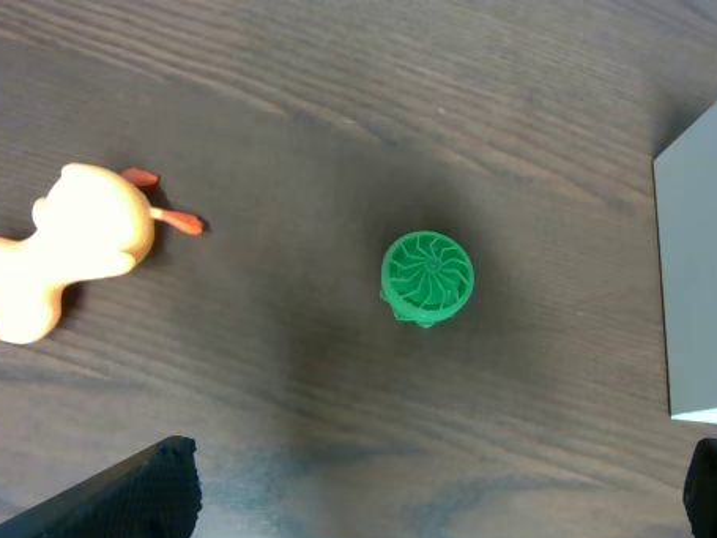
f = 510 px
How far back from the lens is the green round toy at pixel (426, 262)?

The camera is 0.283 metres from the green round toy at pixel (426, 262).

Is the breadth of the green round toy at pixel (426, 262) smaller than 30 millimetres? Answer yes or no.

No.

